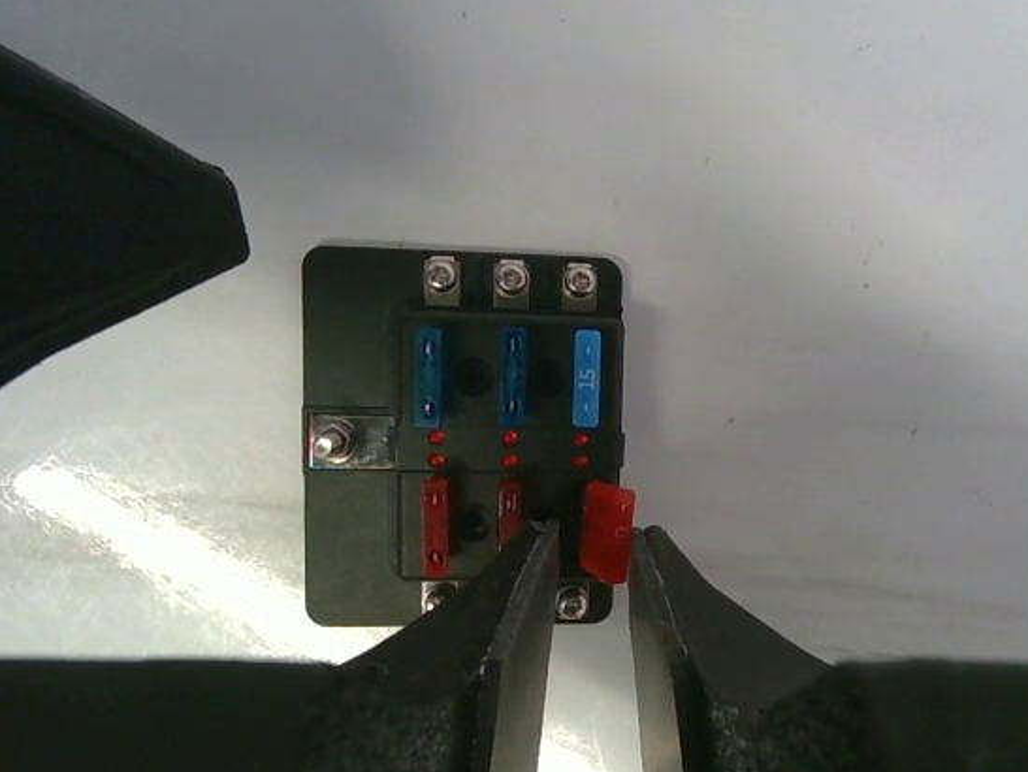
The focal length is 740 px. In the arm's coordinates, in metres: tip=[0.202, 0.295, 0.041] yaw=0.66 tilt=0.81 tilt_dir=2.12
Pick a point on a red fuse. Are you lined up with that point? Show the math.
Red fuse: at (607, 541)
Spot straight below the gripper: (577, 540)
Offset right in the image ≈ 0.006 m
Offset up in the image ≈ 0.001 m
Image right, in the arm's axes = (cos(yaw), sin(yaw)) = (cos(0.66), sin(0.66)) = (0.790, 0.613)
Image up, in the arm's axes = (-sin(yaw), cos(yaw)) = (-0.613, 0.790)
Move = offset right · image right + offset up · image up = 0.006 · (0.790, 0.613) + 0.001 · (-0.613, 0.790) = (0.004, 0.004) m
New position = tip + move = (0.202, 0.295) + (0.004, 0.004) = (0.206, 0.299) m
Distance to move = √(0.004² + 0.004²) = 0.006 m
Lined up (within 0.02 m)? 0.006 < 0.02, so yes
